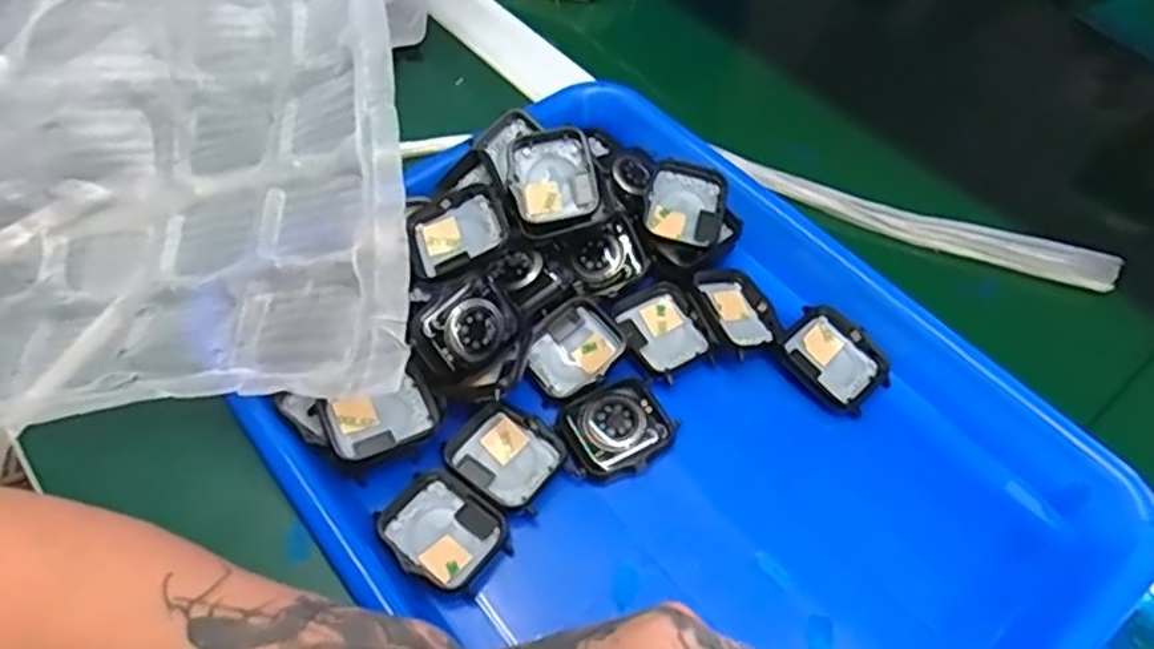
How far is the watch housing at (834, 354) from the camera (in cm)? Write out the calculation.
Edge pixels: (803, 311), (887, 384)
Physical size ≈ 4.9 cm
Apparent size = √((887 − 803)² + (384 − 311)²) = 111 px
Focal length ≈ 790 px
Distance = focal length × physical size ÷ apparent size = 790 × 4.9 ÷ 111 = 34.9 cm
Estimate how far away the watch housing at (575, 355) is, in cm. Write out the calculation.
Edge pixels: (533, 380), (615, 322)
Physical size ≈ 4.4 cm
Apparent size = √((615 − 533)² + (380 − 322)²) = 100 px
Distance = focal length × physical size ÷ apparent size = 790 × 4.4 ÷ 100 = 34.8 cm
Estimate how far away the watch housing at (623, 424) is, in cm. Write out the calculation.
Edge pixels: (570, 455), (661, 406)
Physical size ≈ 4.3 cm
Apparent size = √((661 − 570)² + (455 − 406)²) = 103 px
Distance = focal length × physical size ÷ apparent size = 790 × 4.3 ÷ 103 = 33.0 cm
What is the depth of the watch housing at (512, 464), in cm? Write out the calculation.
Edge pixels: (465, 424), (546, 483)
Physical size ≈ 4.1 cm
Apparent size = √((546 − 465)² + (483 − 424)²) = 100 px
Distance = focal length × physical size ÷ apparent size = 790 × 4.1 ÷ 100 = 32.4 cm
